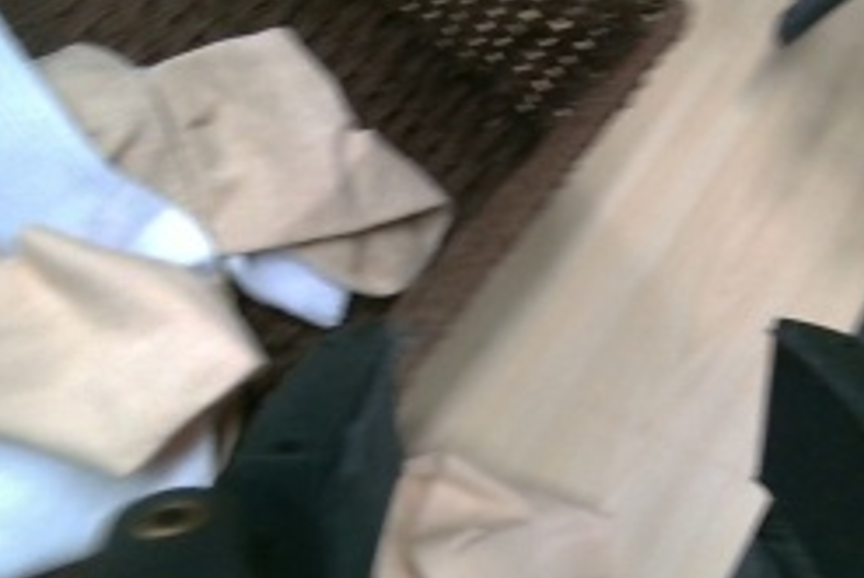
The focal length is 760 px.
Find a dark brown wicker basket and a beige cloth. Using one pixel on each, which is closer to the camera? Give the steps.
Dark brown wicker basket: pixel (487, 22), depth: about 30.0 cm
Beige cloth: pixel (82, 348), depth: about 23.5 cm
Depths: 23.5 < 30.0
Answer: beige cloth
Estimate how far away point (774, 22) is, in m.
0.416
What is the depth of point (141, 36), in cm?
30.2
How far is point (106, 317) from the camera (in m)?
0.236
